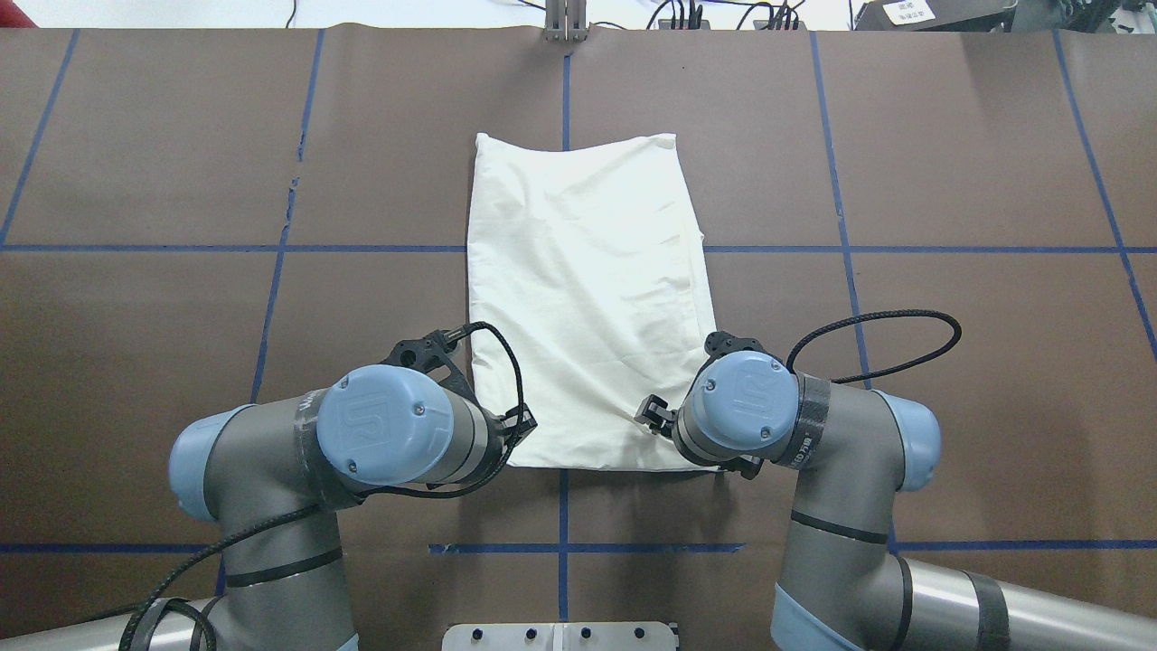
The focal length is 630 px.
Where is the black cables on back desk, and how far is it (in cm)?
(681, 11), 113.8 cm
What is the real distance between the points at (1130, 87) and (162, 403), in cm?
152.1
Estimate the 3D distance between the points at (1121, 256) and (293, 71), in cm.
127.0
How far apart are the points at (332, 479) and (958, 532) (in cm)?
73.0
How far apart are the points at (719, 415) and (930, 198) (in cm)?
66.1
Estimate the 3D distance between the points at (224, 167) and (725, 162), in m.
0.746
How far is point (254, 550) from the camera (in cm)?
41.2
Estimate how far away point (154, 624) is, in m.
0.423
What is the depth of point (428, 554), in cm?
75.5
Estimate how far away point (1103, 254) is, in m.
0.902
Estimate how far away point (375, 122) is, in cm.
97.5
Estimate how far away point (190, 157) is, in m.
0.942
